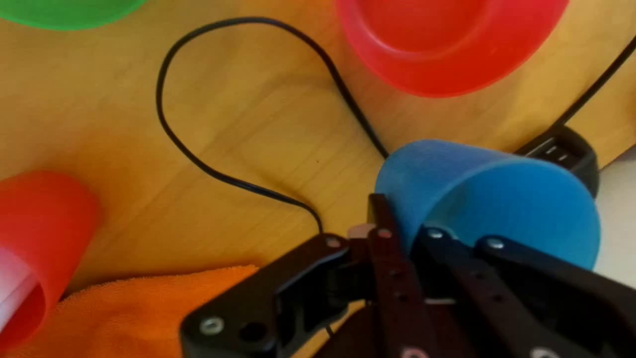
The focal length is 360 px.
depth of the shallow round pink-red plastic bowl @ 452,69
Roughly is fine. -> 211 millimeters
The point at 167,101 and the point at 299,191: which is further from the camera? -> the point at 299,191
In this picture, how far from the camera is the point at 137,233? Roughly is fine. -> 257 millimeters
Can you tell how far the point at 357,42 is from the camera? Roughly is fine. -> 193 millimeters
